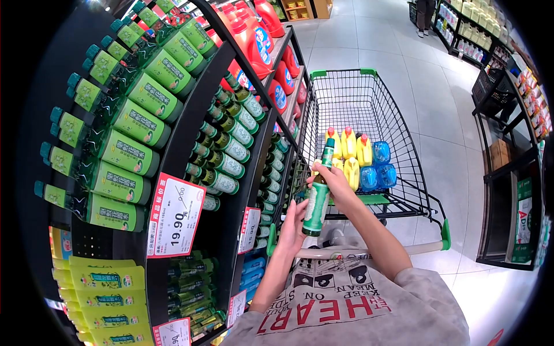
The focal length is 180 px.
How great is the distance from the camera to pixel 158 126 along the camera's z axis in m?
0.230

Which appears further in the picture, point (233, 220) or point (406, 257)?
point (233, 220)

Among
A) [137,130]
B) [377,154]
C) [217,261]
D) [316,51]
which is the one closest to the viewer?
[137,130]

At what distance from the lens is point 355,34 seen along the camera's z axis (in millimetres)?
1938

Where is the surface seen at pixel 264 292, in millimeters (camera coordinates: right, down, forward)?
(-52, 277, 353)

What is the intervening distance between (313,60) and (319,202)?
217.3 centimetres

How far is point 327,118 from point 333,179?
2.491 ft

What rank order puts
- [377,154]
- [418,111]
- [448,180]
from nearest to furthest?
[377,154], [448,180], [418,111]

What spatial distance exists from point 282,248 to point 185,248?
215mm

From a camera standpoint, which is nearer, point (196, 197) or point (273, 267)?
point (196, 197)

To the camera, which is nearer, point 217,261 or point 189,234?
point 189,234

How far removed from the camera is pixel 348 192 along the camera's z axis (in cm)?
35.7

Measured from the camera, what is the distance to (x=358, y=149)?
77.6 cm

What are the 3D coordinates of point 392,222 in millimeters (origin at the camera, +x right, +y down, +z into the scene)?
(822, 359, 1161)

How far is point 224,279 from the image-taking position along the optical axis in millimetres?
466

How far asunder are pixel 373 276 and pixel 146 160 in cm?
47.3

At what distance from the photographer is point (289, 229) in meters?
0.392

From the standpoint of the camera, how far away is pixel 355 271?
32.9 centimetres

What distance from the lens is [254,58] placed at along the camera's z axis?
642 millimetres

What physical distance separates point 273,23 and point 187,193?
3.432 feet

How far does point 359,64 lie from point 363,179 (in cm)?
183.6

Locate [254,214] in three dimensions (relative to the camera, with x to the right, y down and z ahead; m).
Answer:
(-0.097, 0.119, 0.526)

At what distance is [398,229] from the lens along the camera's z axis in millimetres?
1129
